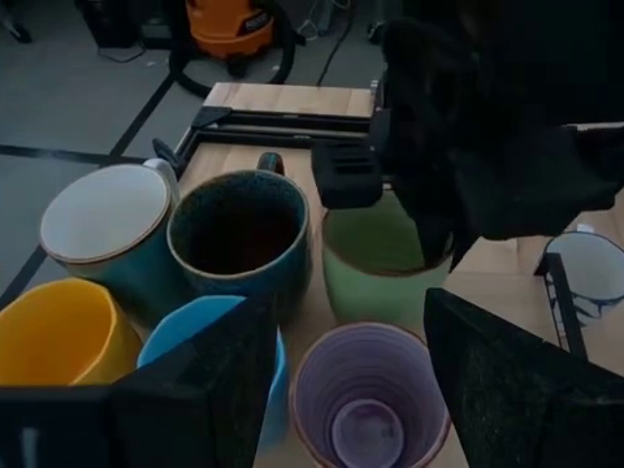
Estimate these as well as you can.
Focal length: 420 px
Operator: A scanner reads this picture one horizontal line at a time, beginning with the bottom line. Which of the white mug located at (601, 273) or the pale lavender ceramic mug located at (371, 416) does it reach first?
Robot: the pale lavender ceramic mug
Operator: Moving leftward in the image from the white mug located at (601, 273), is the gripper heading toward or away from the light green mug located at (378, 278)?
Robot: toward
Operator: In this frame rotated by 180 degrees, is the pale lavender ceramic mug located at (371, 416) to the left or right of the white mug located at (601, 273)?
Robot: right
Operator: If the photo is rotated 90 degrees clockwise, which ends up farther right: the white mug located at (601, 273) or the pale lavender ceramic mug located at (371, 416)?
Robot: the white mug
